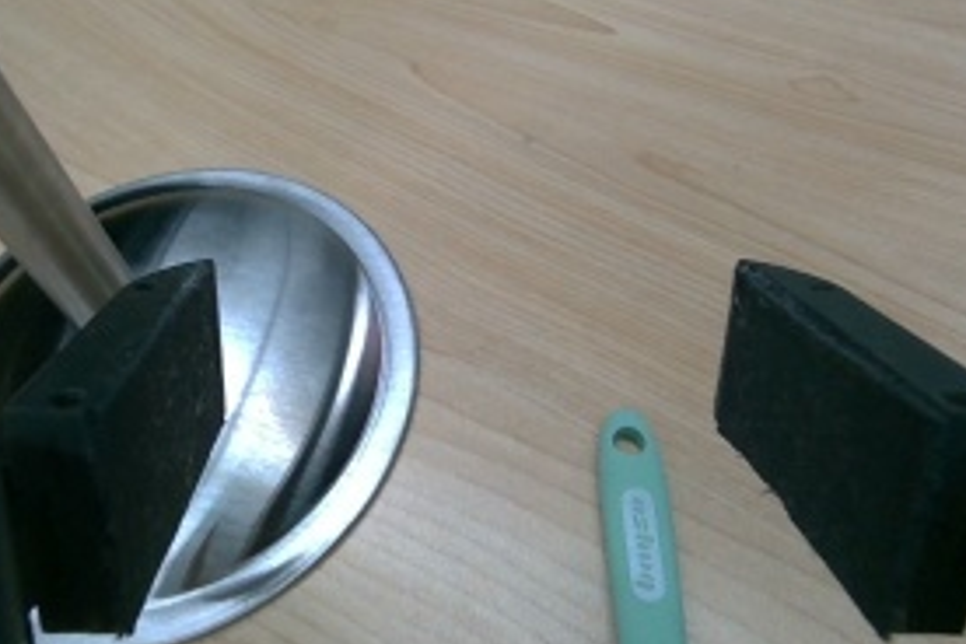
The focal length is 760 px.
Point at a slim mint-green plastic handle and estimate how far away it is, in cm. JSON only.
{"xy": [635, 477], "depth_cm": 17.5}
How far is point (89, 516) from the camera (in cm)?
6.7
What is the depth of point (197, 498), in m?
0.187
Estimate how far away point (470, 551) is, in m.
0.174
